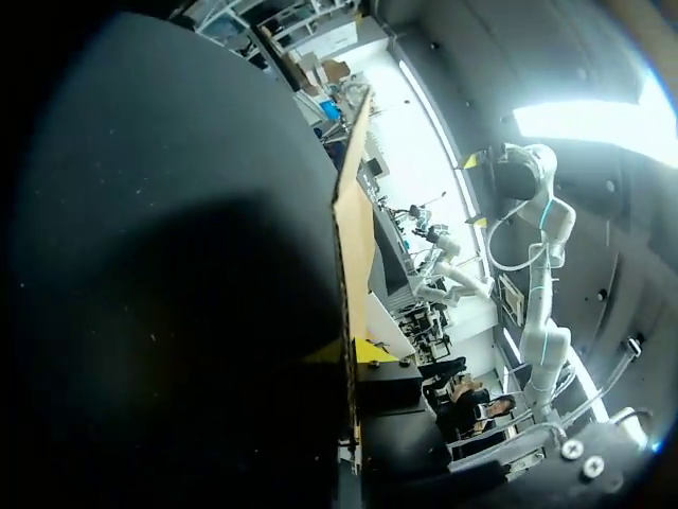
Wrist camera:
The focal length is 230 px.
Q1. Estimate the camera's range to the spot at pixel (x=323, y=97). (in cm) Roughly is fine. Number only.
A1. 136

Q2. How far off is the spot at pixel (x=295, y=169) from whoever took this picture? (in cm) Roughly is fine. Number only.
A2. 32

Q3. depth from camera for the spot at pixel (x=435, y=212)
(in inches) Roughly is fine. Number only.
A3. 182

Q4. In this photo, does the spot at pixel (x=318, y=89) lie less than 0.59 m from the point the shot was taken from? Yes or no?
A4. no

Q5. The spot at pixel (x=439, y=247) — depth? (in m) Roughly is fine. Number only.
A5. 1.48

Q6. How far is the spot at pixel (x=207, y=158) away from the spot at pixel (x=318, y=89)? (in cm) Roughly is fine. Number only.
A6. 146

